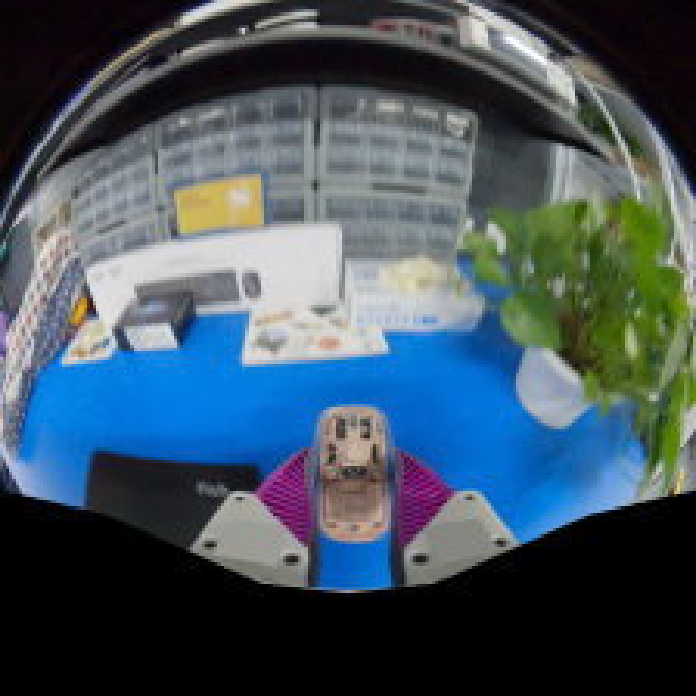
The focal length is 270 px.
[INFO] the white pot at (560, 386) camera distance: 24.4 centimetres
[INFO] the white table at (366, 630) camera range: no white table in view
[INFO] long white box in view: Y
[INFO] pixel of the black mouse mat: (156, 492)
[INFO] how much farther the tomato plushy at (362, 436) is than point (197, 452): not visible
